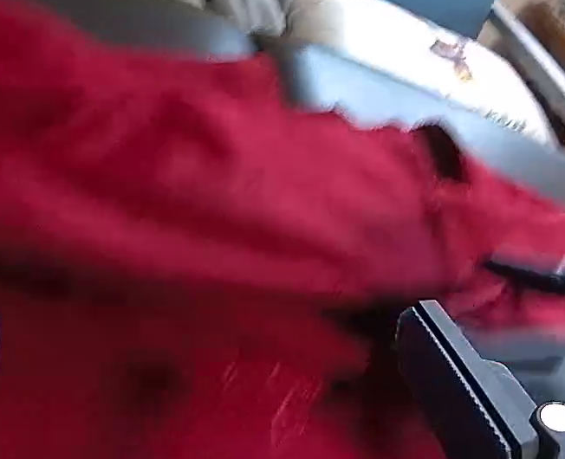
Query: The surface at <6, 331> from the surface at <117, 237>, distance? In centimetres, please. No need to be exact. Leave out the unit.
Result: 5
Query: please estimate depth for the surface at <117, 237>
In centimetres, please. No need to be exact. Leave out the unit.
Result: 16
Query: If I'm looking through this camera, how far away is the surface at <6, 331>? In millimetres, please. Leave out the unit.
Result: 151
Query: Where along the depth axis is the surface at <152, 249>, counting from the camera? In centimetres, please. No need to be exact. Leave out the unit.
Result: 16
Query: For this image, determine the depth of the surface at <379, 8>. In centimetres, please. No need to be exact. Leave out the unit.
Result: 79
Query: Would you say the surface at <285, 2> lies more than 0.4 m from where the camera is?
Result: yes
